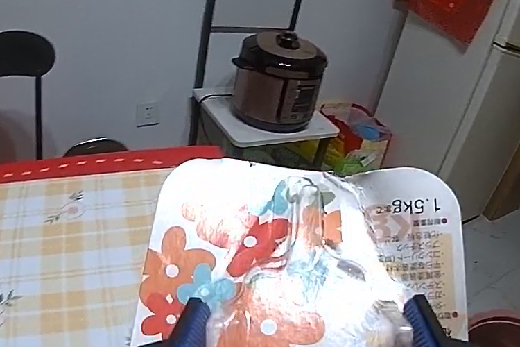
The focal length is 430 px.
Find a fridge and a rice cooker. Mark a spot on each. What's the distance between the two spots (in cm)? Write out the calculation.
Fridge: at (455, 108), depth ≈ 149.2 cm
Rice cooker: at (278, 77), depth ≈ 119.3 cm
Gap across the image ≈ 62.9 cm
Depth gap = 149.2 − 119.3 = 29.9 cm
Total distance = √(gap across the image² + depth gap²) = √(62.9² + 29.9²) = 69.6 cm
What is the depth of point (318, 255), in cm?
14.2
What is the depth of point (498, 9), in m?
1.237
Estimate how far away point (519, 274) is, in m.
1.754
